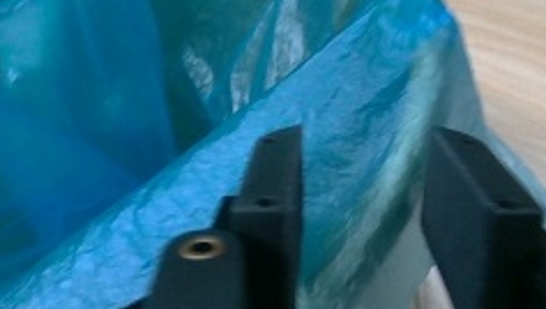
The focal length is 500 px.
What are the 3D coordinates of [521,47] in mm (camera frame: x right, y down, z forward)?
(187, -81, 360)

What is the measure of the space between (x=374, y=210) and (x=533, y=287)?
0.126ft

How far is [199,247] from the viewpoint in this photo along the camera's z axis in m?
0.070

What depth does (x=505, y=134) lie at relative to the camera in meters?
0.325

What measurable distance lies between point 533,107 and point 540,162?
4.6 centimetres

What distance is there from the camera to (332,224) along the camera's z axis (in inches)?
4.05

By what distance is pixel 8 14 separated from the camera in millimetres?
215

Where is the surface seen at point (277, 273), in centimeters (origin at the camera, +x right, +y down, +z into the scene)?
(0.1, 1.7, 7.4)

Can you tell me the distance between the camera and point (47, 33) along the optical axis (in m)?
0.222

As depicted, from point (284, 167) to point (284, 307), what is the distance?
22 millimetres

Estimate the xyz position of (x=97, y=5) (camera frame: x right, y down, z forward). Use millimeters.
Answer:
(-78, -67, 232)

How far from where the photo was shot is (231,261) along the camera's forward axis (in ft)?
0.216

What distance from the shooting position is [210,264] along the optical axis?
0.066 meters

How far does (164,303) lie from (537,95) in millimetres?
342

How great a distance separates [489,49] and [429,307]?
20.6cm

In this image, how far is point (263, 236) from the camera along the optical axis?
7.2 centimetres

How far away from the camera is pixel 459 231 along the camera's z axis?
8.2 centimetres
